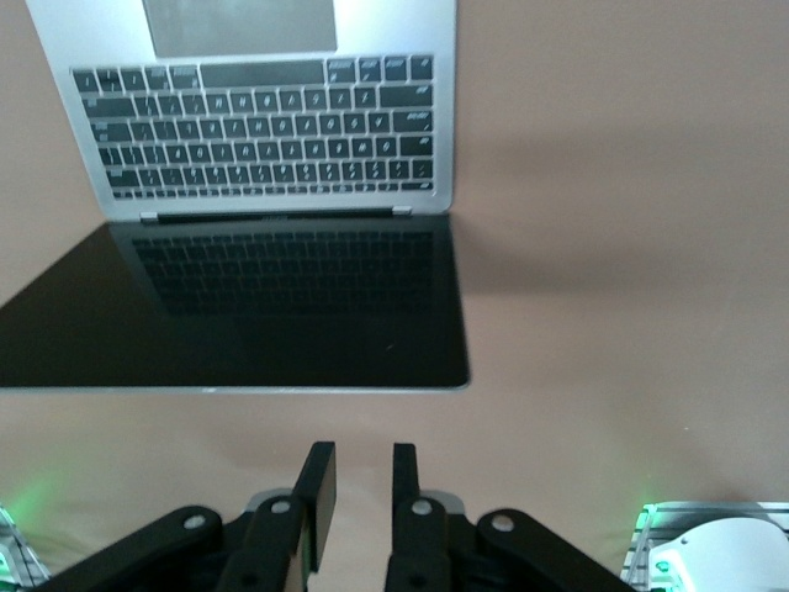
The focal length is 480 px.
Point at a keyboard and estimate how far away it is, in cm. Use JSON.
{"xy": [300, 126], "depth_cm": 37.0}
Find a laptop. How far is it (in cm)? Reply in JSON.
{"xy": [264, 141], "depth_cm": 37.7}
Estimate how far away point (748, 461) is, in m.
0.542
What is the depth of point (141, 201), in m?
0.406
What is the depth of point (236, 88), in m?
0.359
